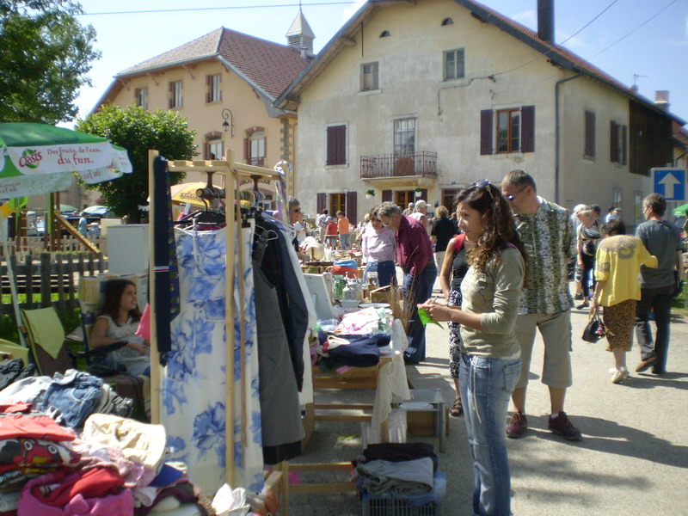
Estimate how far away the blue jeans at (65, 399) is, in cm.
255.7
